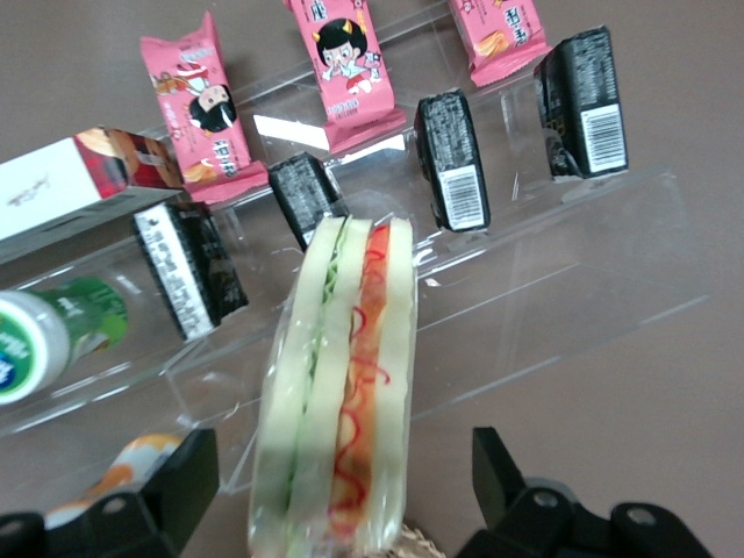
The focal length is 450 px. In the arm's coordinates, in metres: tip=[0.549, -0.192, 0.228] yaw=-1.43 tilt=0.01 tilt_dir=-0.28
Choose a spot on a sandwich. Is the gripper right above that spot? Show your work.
Sandwich: pixel (344, 395)
Going straight down, the gripper lands at: (349, 429)
Error right in the picture ≈ -0.002 m
Error up in the picture ≈ 0.008 m
Picture right, in the arm's axes = (cos(yaw), sin(yaw)) = (cos(-1.43), sin(-1.43)) = (0.140, -0.990)
Picture up, in the arm's axes = (-sin(yaw), cos(yaw)) = (0.990, 0.140)
Move = error right * picture right + error up * picture up = -0.002 * (0.140, -0.990) + 0.008 * (0.990, 0.140) = (0.008, 0.003) m
Target = tip + move = (0.549, -0.192) + (0.008, 0.003) = (0.557, -0.189) m
Distance to move = sqrt(0.008^2 + 0.003^2) = 0.009 m
Lined up (within 0.02 m)? 0.009 < 0.02, so yes
